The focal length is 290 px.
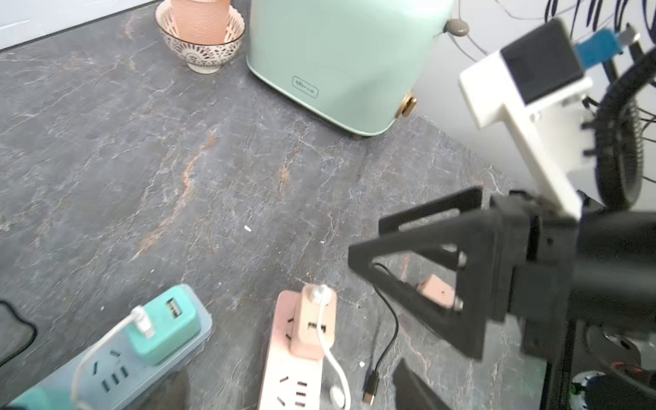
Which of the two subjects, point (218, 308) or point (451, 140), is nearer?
point (218, 308)

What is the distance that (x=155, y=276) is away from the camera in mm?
249

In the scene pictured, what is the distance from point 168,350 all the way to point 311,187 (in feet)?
0.745

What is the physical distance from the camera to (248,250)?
0.291 m

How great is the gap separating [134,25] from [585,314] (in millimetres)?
584

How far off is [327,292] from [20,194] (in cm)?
30.4

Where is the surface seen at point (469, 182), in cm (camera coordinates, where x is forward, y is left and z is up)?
(45.0, -19.6, 2.8)

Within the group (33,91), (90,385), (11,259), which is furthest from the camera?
(33,91)

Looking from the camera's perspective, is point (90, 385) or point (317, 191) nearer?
point (90, 385)

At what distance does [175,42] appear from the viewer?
0.349 metres

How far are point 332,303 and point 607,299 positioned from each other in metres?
0.142

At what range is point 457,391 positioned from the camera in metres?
0.285

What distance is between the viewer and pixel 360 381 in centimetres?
26.1

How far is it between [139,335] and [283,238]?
0.169m

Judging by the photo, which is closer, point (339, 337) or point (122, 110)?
point (339, 337)

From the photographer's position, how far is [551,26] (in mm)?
159

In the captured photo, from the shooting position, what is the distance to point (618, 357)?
342 mm

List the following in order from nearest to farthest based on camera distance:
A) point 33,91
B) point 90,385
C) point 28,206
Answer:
point 90,385, point 28,206, point 33,91

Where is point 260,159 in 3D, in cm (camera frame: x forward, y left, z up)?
(35.9, 8.5, 5.2)

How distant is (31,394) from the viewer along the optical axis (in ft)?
0.432

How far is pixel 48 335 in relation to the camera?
0.200 meters

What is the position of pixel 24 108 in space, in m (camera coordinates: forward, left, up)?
(0.294, 0.344, 0.103)

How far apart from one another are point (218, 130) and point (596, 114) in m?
0.339
